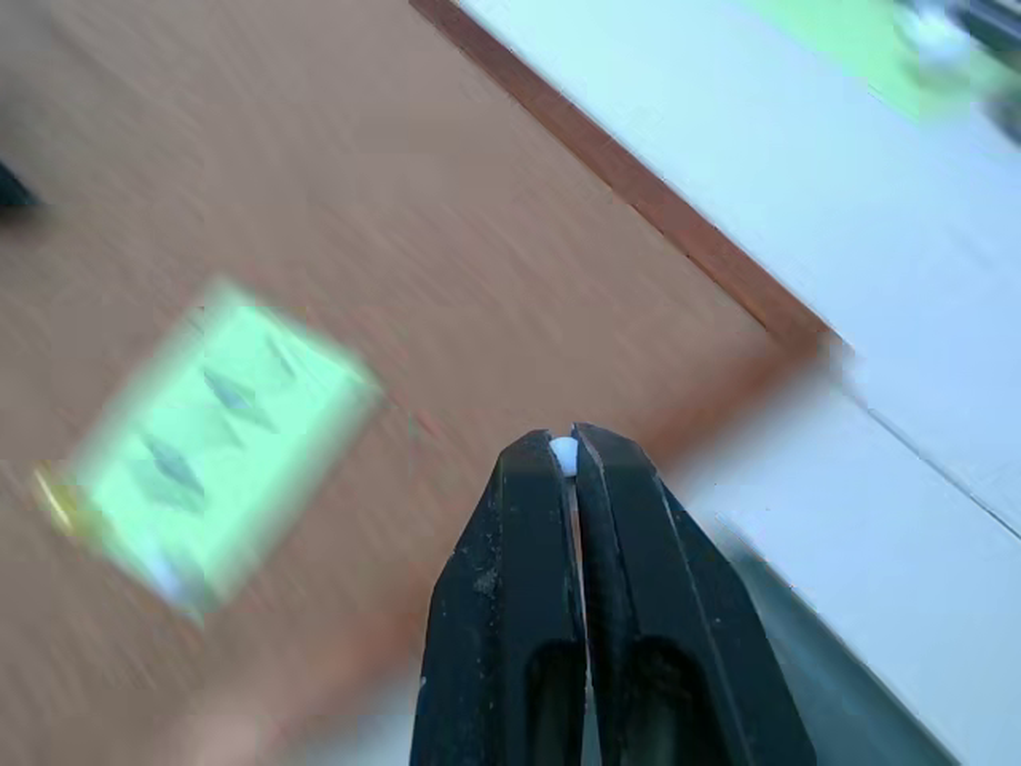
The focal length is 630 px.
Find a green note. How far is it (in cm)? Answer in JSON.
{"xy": [203, 458], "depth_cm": 16.9}
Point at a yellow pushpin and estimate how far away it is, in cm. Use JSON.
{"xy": [75, 517], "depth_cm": 15.8}
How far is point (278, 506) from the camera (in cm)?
16.6
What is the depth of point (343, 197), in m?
0.22
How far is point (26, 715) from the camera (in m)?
0.14
